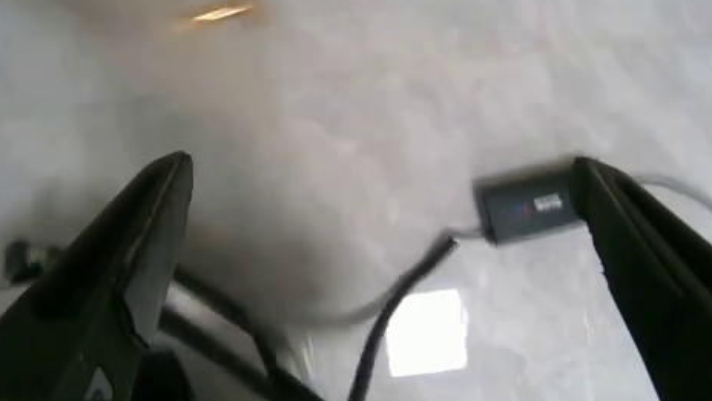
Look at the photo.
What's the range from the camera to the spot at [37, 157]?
Approx. 76.3 cm
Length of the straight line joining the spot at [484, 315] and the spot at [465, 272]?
Approx. 7.6 cm
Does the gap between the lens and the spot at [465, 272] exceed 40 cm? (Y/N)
Y
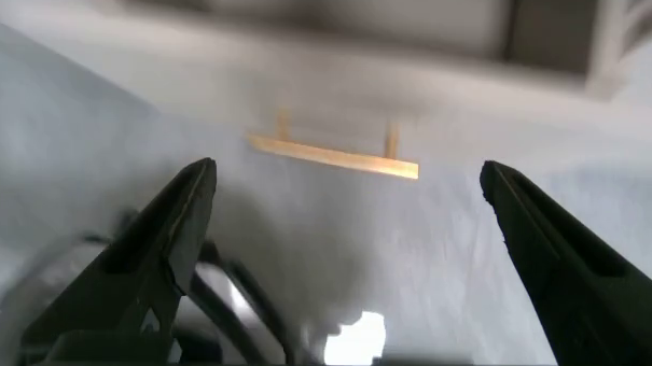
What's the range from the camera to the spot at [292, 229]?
Approx. 66.8 cm
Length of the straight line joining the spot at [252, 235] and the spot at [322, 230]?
Approx. 13.3 cm
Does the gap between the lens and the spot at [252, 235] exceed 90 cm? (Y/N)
N
